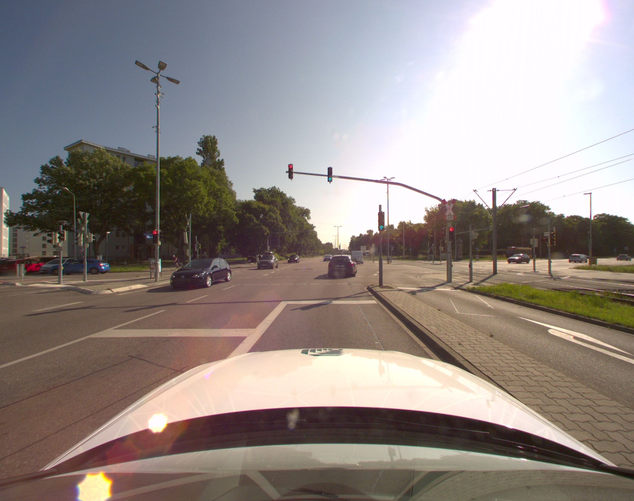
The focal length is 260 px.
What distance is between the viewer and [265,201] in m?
54.7

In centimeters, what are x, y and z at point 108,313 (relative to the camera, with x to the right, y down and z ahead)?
(-574, 170, 708)

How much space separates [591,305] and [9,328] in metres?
14.7

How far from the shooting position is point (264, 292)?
33.7 ft

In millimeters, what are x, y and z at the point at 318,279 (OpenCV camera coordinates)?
(103, 1703, 15355)

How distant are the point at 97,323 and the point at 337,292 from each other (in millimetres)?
7222

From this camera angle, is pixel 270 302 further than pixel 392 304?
Yes

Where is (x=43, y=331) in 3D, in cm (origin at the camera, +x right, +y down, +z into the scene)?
(-578, 169, 545)

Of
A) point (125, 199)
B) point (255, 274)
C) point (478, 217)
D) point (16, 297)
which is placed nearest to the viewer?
point (16, 297)

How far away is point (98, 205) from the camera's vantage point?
121 ft

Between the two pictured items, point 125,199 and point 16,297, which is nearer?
point 16,297

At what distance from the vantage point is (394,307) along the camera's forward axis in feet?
21.8

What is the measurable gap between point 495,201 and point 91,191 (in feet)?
161

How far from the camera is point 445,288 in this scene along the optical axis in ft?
37.9

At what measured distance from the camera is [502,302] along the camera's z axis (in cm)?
833

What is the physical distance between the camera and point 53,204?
36955 millimetres

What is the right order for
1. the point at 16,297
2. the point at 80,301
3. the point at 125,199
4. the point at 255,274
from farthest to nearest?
the point at 125,199 → the point at 255,274 → the point at 16,297 → the point at 80,301

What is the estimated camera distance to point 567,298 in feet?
28.1

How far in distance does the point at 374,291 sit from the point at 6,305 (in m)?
12.8

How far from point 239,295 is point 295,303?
288 cm

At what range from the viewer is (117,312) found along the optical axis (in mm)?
7173

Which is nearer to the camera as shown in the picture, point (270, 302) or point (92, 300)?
point (270, 302)

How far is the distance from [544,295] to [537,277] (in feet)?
40.3
